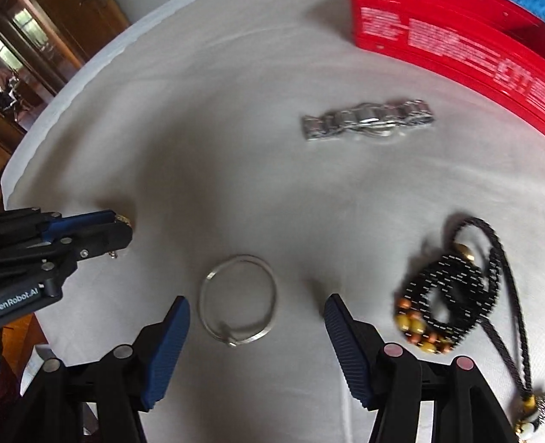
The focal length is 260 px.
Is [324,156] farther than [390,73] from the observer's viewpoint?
No

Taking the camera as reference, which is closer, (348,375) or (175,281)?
(348,375)

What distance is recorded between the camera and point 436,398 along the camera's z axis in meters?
0.053

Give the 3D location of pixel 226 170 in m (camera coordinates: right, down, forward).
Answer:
(-0.030, -0.034, 0.171)

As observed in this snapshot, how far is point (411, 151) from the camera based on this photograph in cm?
14.7

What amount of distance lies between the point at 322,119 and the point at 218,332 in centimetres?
15.0

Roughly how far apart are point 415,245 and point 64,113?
526 millimetres

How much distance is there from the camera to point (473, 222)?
11.6cm

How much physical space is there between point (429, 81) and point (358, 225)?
6.03 inches

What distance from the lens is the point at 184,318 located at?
101mm

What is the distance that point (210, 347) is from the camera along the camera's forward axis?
0.125 m

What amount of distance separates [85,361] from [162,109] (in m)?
0.233

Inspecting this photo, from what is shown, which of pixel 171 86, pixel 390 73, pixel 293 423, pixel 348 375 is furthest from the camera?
pixel 171 86

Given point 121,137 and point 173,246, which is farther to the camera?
point 121,137

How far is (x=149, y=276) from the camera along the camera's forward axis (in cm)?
15.1

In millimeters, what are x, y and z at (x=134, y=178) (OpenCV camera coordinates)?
(-111, -36, 192)

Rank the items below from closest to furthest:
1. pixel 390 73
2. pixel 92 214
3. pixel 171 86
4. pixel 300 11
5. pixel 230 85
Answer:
pixel 92 214, pixel 390 73, pixel 230 85, pixel 171 86, pixel 300 11

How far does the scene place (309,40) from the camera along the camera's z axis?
0.224 metres

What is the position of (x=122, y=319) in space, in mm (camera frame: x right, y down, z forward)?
(-97, 63, 143)

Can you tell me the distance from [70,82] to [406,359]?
2.388 ft

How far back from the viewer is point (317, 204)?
0.480 feet

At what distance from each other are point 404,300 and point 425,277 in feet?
0.050

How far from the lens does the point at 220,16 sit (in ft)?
1.035
